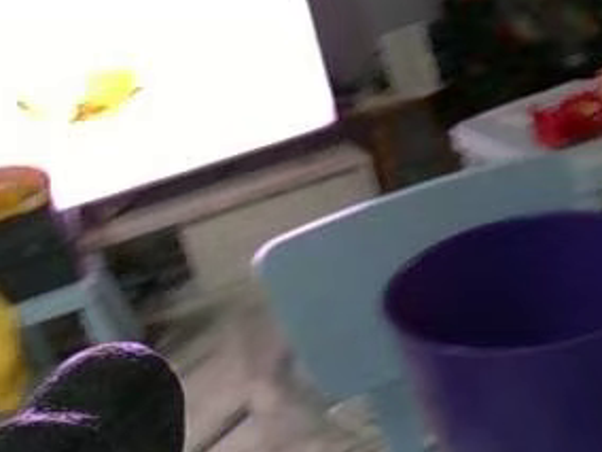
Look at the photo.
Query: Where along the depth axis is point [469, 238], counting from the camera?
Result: From the viewpoint of this photo, point [469, 238] is 0.858 m away.
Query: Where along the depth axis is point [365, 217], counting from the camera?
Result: From the viewpoint of this photo, point [365, 217] is 0.886 m away.
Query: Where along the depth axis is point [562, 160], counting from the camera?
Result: From the viewpoint of this photo, point [562, 160] is 0.911 m away.
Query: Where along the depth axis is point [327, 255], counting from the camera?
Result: From the viewpoint of this photo, point [327, 255] is 0.883 m away.
